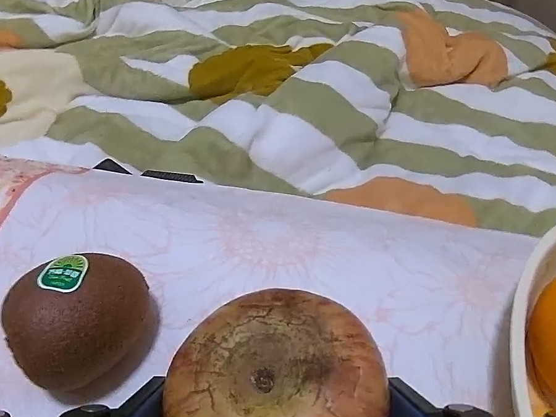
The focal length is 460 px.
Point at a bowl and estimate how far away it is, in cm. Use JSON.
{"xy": [524, 298], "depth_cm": 17.4}
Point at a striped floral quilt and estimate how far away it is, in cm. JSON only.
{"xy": [267, 81], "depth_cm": 56.0}
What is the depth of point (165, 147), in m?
0.502
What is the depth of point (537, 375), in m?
0.181
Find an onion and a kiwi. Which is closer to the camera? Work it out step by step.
Onion: pixel (277, 398), depth ≈ 10.9 cm
Kiwi: pixel (76, 320), depth ≈ 15.8 cm
Depths: 10.9 < 15.8
Closer: onion
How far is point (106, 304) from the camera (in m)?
0.166
